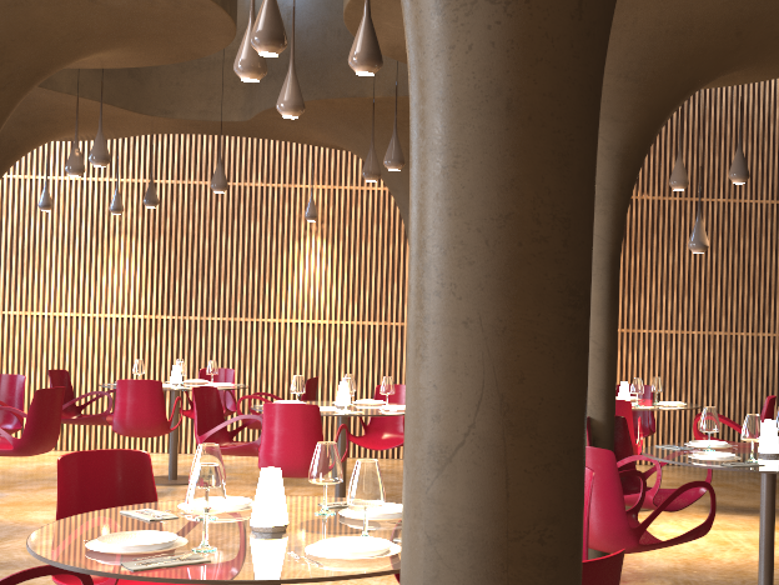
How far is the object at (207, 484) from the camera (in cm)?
440.4
